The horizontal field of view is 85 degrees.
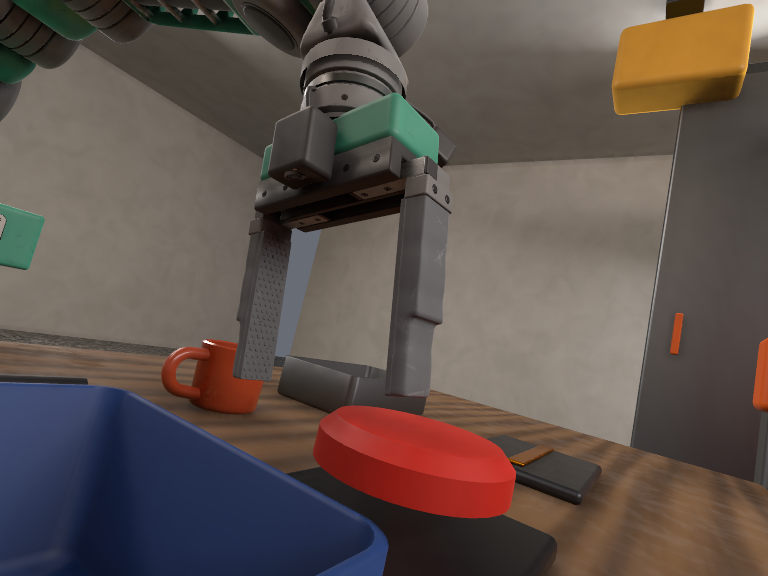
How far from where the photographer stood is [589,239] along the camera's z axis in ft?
16.530

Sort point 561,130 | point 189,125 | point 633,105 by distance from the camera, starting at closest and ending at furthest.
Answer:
point 633,105, point 561,130, point 189,125

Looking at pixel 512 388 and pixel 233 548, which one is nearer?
pixel 233 548

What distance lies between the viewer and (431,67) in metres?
4.244

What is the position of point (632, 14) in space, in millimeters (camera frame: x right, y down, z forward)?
(1879, -2068, 3143)

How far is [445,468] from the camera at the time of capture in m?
0.167

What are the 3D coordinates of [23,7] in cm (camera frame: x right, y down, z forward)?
(-41.5, -32.3, 47.9)

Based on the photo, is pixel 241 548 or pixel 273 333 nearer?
pixel 241 548

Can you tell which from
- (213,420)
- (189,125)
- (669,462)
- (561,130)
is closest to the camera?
(213,420)

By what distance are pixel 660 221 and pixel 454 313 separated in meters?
2.632

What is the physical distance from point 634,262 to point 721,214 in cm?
236.5

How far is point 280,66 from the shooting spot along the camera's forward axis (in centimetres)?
482.0

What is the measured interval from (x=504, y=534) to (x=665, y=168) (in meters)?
5.760

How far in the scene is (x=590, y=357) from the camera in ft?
15.569

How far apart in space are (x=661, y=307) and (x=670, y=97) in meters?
1.382

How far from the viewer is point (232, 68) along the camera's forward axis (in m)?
5.086

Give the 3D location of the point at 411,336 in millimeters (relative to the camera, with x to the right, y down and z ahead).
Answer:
(13, 22, 192)

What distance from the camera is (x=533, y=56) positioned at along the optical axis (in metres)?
3.784

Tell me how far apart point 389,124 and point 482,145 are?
5.772 meters

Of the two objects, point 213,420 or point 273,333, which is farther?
point 213,420

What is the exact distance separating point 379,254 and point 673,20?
4601 mm

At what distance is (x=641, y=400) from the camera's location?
2512 millimetres

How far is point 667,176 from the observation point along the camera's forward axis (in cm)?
474.9
